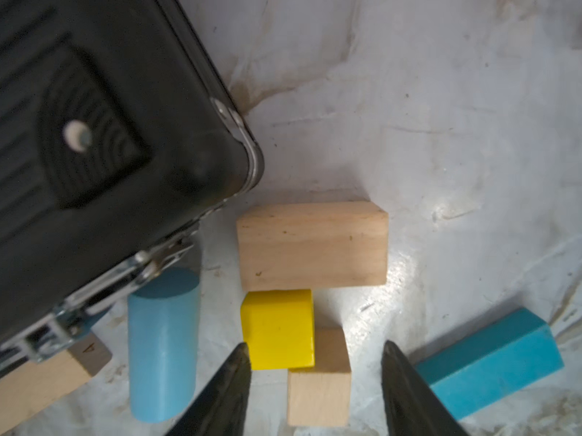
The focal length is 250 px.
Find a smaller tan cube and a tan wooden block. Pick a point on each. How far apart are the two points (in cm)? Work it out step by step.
Smaller tan cube: pixel (318, 381), depth ≈ 11.1 cm
Tan wooden block: pixel (312, 245), depth ≈ 9.8 cm
Difference across the image ≈ 5.9 cm
Depth difference = 11.1 - 9.8 = 1.3 cm
Total distance = √(difference across the image² + depth difference²) = √(5.9² + 1.3²) = 6.0 cm
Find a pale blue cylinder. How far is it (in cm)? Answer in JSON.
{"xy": [163, 340], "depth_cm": 10.9}
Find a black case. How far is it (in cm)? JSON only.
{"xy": [86, 151], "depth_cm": 5.6}
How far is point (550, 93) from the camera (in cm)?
11.4
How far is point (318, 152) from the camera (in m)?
0.119
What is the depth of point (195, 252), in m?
0.126
